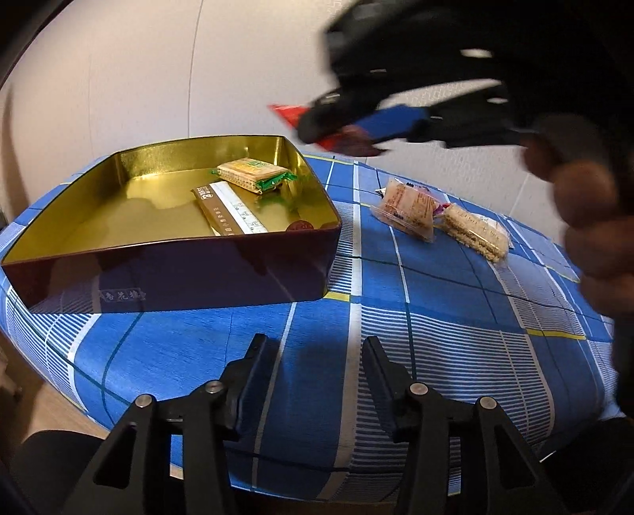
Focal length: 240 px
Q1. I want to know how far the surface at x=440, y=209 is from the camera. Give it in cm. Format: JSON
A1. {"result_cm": 28.8}

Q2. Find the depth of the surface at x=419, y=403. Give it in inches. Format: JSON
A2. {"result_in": 2.6}

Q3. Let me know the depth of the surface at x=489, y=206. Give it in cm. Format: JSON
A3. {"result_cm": 45.9}

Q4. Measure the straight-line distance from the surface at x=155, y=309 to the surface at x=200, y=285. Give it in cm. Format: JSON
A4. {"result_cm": 4.1}

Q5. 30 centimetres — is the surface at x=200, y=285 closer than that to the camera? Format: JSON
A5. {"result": true}

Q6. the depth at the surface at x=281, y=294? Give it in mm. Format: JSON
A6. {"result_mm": 150}

